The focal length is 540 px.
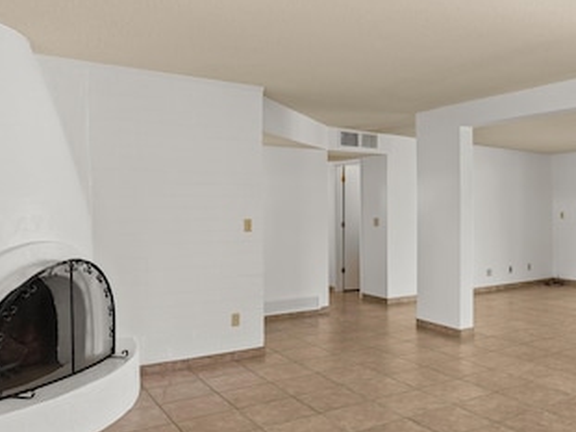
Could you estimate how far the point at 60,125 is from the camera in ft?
13.4

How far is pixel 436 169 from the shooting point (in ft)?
19.6

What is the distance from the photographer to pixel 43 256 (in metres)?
3.56

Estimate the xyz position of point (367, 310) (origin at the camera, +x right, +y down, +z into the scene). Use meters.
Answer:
(1.12, 1.29, 7.38)

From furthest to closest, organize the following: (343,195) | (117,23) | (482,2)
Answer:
1. (343,195)
2. (117,23)
3. (482,2)

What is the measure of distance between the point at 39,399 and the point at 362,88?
341 centimetres

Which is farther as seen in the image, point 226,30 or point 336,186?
point 336,186

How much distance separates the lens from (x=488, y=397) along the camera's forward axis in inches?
147

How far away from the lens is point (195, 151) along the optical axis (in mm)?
5004

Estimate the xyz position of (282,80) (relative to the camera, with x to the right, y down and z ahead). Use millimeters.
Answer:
(-16, -1190, 4879)

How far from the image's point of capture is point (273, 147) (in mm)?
7161

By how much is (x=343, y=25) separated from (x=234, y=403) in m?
2.69

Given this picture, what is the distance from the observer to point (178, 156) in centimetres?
494

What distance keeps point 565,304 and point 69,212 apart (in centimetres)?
637

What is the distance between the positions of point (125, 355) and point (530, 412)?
2.80 meters

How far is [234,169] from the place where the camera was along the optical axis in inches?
203

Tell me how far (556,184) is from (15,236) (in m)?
8.73

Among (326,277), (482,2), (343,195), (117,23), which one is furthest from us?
(343,195)

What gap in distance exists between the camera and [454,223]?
571 centimetres

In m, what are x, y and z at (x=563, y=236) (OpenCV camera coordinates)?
(5.04, 0.38, 9.18)

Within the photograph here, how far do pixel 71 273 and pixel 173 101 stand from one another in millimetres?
1769

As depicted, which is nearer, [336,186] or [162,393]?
[162,393]
